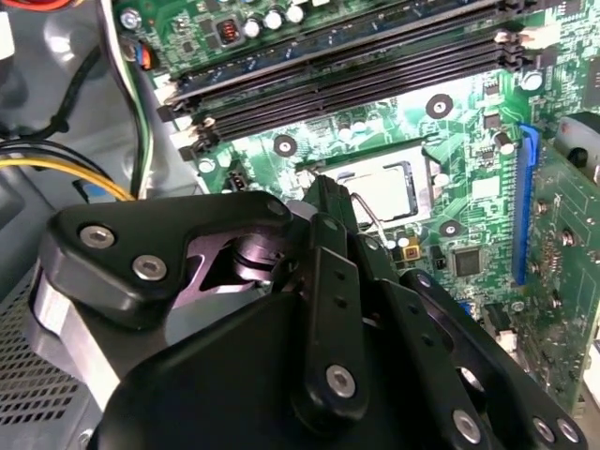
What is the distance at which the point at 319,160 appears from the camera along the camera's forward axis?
0.19 m

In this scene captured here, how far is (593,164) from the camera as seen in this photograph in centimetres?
13.3

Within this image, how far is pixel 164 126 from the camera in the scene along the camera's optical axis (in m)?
0.19

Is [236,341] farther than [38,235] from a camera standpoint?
No

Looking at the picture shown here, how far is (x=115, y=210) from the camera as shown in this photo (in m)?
0.08

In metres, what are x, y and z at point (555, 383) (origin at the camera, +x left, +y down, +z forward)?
(-0.143, 0.090, 0.205)

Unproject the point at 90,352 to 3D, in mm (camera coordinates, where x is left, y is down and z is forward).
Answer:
(39, 24, 68)

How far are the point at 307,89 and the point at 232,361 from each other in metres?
0.13

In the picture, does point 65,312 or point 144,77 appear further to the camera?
point 144,77

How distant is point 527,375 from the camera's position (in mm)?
94

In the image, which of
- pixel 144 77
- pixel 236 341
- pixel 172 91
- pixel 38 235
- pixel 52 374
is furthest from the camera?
pixel 38 235

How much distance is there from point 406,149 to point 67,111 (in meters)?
0.17

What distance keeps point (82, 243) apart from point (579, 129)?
0.542 ft

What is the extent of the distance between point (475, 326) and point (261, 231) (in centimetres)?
6.8

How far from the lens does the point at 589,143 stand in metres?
0.13

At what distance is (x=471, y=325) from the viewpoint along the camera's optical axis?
10.7cm

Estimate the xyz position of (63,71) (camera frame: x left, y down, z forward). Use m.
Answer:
(0.116, -0.074, 0.181)

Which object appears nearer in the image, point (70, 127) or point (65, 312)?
point (65, 312)

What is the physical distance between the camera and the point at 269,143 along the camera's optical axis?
18.8 cm

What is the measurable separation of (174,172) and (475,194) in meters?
0.17

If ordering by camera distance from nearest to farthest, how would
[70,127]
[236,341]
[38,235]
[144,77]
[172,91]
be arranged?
[236,341] < [172,91] < [144,77] < [70,127] < [38,235]

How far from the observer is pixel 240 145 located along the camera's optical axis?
7.44 inches
